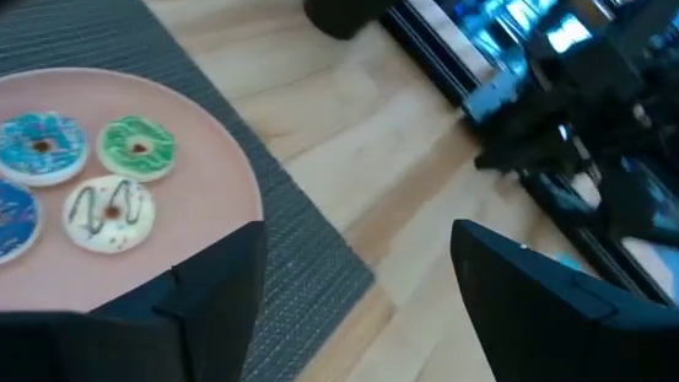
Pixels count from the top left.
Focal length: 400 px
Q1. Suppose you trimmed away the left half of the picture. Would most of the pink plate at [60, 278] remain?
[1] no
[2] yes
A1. [1] no

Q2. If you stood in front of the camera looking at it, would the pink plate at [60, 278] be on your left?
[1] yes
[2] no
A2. [2] no

